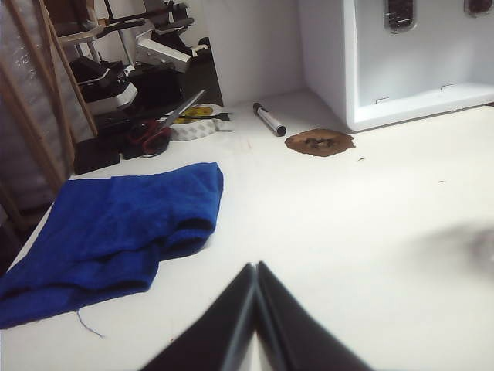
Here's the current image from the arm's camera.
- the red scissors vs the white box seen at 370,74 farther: the red scissors
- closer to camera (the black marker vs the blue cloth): the blue cloth
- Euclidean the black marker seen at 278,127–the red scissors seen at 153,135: 21.5 cm
